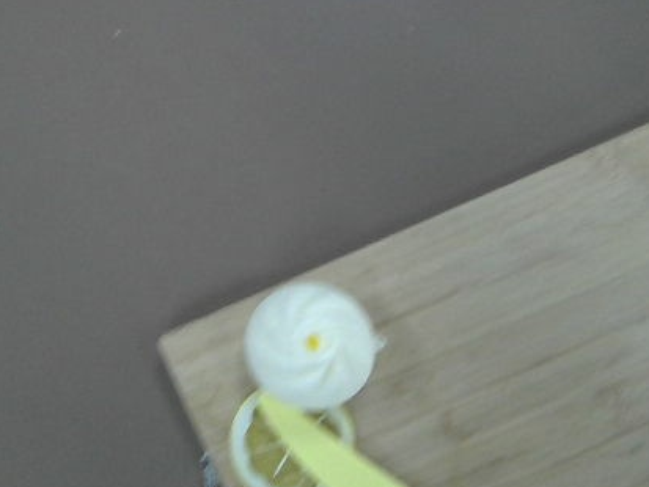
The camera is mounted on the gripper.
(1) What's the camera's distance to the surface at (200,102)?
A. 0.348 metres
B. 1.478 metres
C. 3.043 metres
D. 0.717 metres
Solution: A. 0.348 metres
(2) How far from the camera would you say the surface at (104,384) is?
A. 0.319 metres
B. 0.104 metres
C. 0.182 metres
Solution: A. 0.319 metres
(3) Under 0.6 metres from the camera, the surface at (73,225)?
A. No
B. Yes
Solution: B. Yes
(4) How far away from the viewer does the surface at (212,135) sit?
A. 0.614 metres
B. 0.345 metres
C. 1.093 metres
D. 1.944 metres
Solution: B. 0.345 metres
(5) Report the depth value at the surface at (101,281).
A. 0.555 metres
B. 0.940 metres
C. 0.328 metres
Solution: C. 0.328 metres
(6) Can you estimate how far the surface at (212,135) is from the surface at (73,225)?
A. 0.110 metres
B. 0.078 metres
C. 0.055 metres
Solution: B. 0.078 metres
